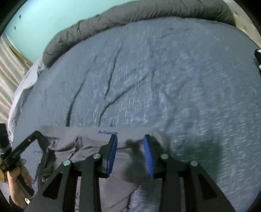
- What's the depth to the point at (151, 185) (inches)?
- 4.6 in
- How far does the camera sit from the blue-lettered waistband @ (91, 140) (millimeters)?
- 169 mm
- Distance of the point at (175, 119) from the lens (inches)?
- 6.0 in
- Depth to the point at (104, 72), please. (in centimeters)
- 26.6 cm
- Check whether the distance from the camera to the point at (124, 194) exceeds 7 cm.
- yes
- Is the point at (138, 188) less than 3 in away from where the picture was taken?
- no
